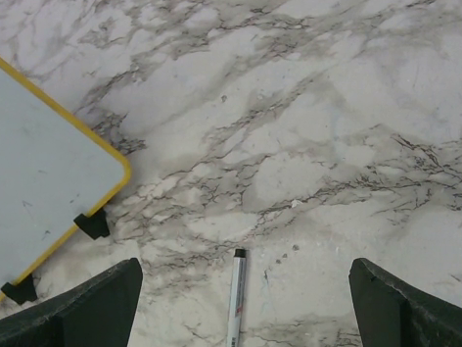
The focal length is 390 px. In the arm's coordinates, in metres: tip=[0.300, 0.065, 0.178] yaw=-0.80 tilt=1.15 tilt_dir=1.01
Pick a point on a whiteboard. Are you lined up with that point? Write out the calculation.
Whiteboard: at (25, 168)
Where the gripper would land, going straight down: (354, 284)
Error right in the picture ~ -0.275 m
Error up in the picture ~ 0.113 m
Picture right, in the arm's axes = (cos(yaw), sin(yaw)) = (cos(-0.80), sin(-0.80)) = (0.697, -0.717)
Picture up, in the arm's axes = (-sin(yaw), cos(yaw)) = (0.717, 0.697)
Move = error right * picture right + error up * picture up = -0.275 * (0.697, -0.717) + 0.113 * (0.717, 0.697) = (-0.111, 0.276) m
Goal = tip + move = (0.300, 0.065) + (-0.111, 0.276) = (0.189, 0.341) m
Distance to move = sqrt((-0.111)**2 + 0.276**2) = 0.297 m
Lined up (within 0.02 m)? 0.297 >= 0.02, so no
